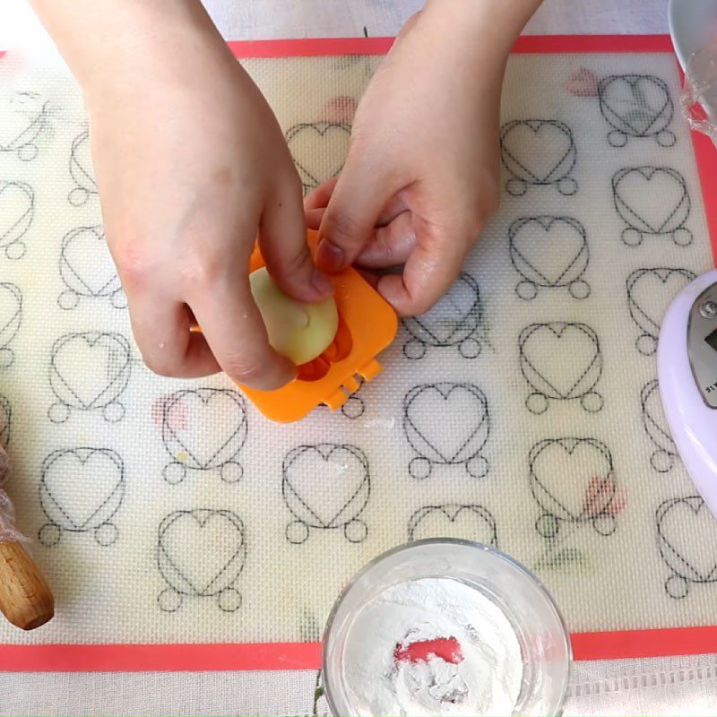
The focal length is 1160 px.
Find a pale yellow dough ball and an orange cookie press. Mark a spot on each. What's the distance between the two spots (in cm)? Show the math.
Pale yellow dough ball: at (294, 320), depth ≈ 48.3 cm
Orange cookie press: at (340, 355), depth ≈ 51.2 cm
Offset across the image ≈ 2.4 cm
Depth offset = 51.2 - 48.3 = 2.9 cm
Distance = sqrt(offset across the image^2 + depth offset^2) = sqrt(2.4^2 + 2.9^2) = 3.8 cm
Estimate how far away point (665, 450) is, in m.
0.53
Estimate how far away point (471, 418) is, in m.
0.53
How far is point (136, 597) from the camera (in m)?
0.51
